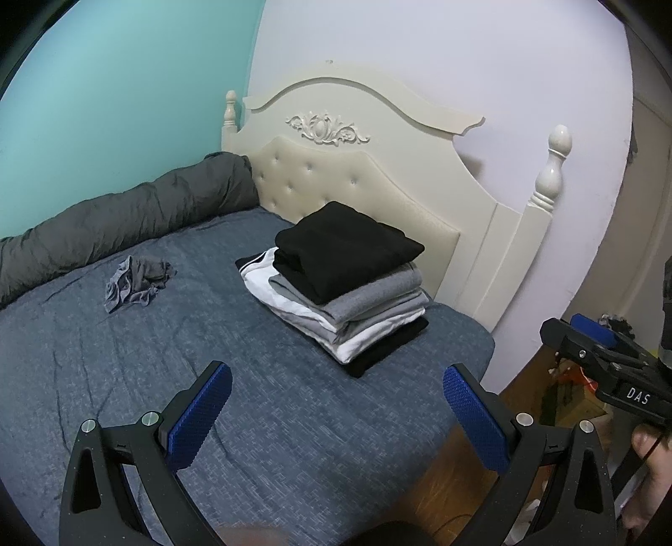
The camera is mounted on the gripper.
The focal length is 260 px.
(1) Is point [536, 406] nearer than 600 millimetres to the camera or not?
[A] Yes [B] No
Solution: B
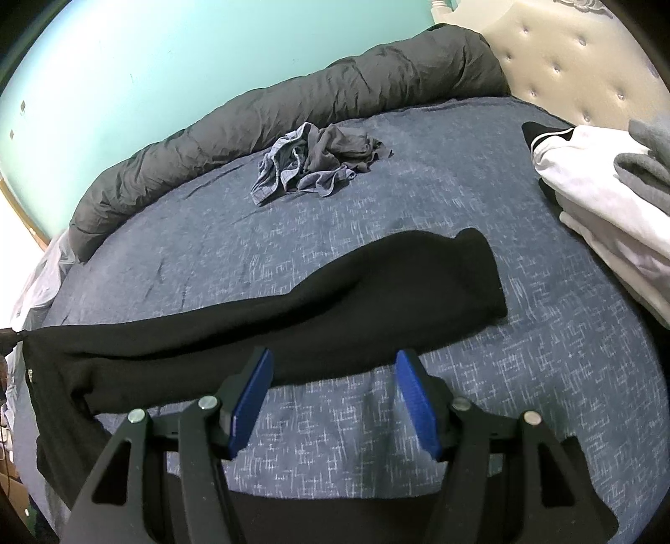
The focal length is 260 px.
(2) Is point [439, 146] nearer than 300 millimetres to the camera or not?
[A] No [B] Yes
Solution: A
